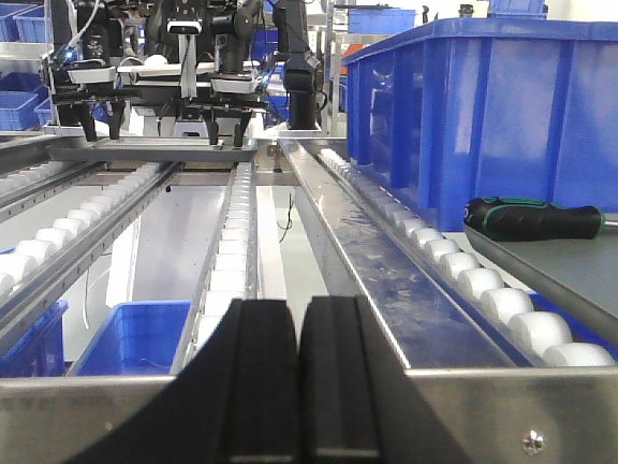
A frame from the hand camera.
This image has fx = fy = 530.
The surface at (x=94, y=212) is further than the surface at (x=319, y=430) by how much? I need it in cm. Answer in a sentence.
Answer:
The gap is 44.7 centimetres.
Determine whether the surface at (x=510, y=345) is positioned at a distance of less than 40 centimetres from the camera.
Answer:
Yep.
Judge whether the surface at (x=127, y=150) lies more than 200 centimetres away from the camera.
Answer:
Nope.
How distant is the surface at (x=127, y=150) from the surface at (x=510, y=345)? I need it in cm. Answer in a sentence.
Answer:
The distance is about 76.3 centimetres.
Along the viewing direction, how far away is the surface at (x=498, y=392)? I need it in cm. Tell me briefly.
Answer:
Maybe 18.8 centimetres.
Farther one, the surface at (x=209, y=100) or the surface at (x=20, y=279)? Tell me briefly.
Answer:
Farther: the surface at (x=209, y=100)
What's the 3D distance the surface at (x=209, y=100) to the surface at (x=319, y=430)? I need it in cm. Tell me briefly.
Answer:
Looks like 100.4 centimetres.
Now find how far the surface at (x=20, y=279) is from the surface at (x=498, y=392). I need it in cm. Tell me briefly.
Answer:
Roughly 30.9 centimetres.
